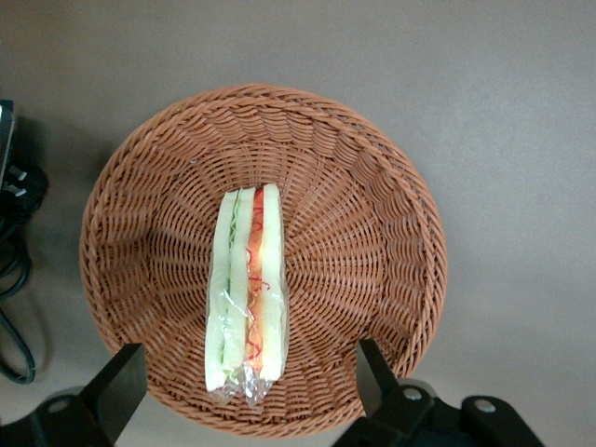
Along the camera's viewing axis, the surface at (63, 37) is 307 mm out.
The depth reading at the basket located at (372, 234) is 313 mm.
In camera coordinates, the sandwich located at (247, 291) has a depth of 245 mm.
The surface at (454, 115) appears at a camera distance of 303 mm.
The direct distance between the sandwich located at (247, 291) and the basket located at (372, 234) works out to 126 mm.
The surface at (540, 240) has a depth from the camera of 321 mm.
